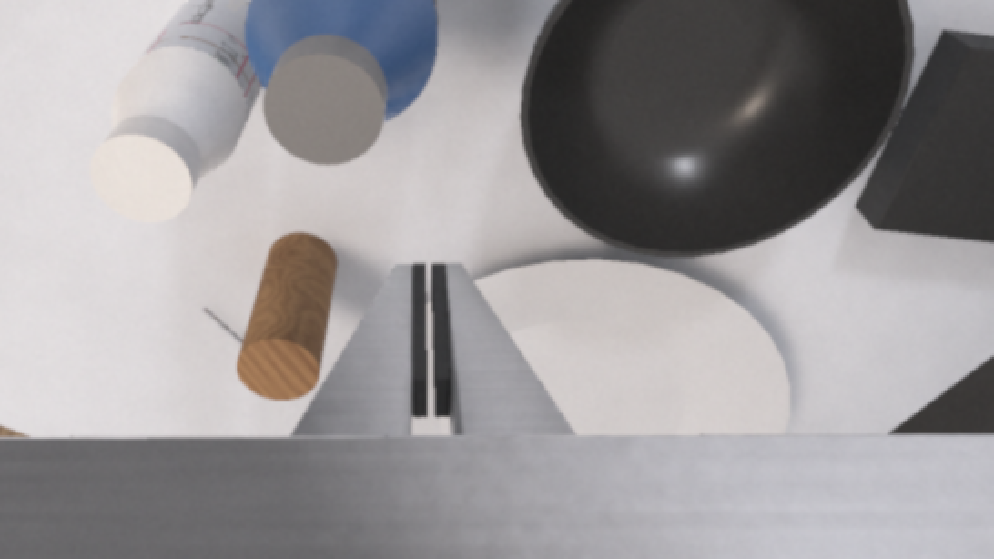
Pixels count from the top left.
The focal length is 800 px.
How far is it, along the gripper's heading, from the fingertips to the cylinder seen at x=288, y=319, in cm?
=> 17.2
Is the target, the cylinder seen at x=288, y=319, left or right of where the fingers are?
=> left
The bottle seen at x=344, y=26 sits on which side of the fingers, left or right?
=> left
